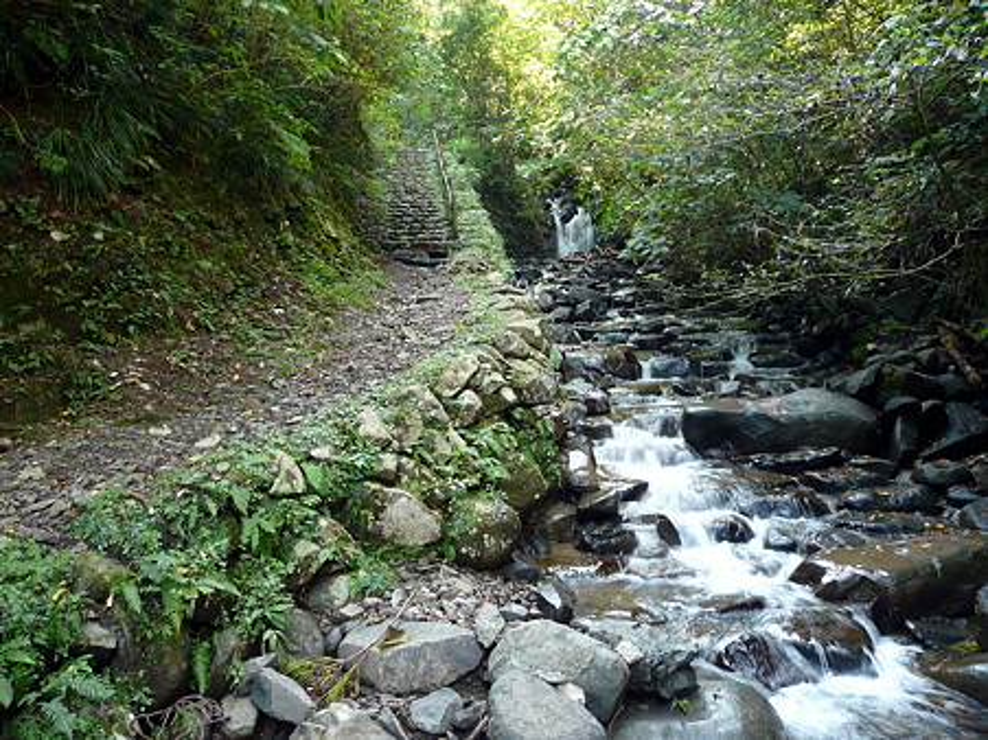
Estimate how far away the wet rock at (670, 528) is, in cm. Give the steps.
Edge pixels: (657, 514), (676, 546)
Actual span ≈ 36.4 cm
Span in pixels = √((676 − 657)² + (546 − 514)²) = 37 px
Focal length ≈ 570 px
Distance from the camera = focal length × actual span / span in pixels = 570 × 36.4 / 37 = 560.8 cm
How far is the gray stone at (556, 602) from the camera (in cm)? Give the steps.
Edge pixels: (555, 576), (555, 621)
Actual span ≈ 31.0 cm
Span in pixels = 621 − 576 = 45 px
Distance from the camera = focal length × actual span / span in pixels = 570 × 31.0 / 45 = 392.7 cm
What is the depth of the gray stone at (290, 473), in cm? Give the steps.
Edge pixels: (283, 451), (283, 496)
Actual span ≈ 28.6 cm
Span in pixels = 496 − 451 = 45 px
Distance from the camera = focal length × actual span / span in pixels = 570 × 28.6 / 45 = 362.3 cm
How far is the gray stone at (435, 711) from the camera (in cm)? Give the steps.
Edge pixels: (407, 707), (463, 707)
Actual span ≈ 27.7 cm
Span in pixels = 463 − 407 = 56 px
Distance from the camera = focal length × actual span / span in pixels = 570 × 27.7 / 56 = 281.9 cm
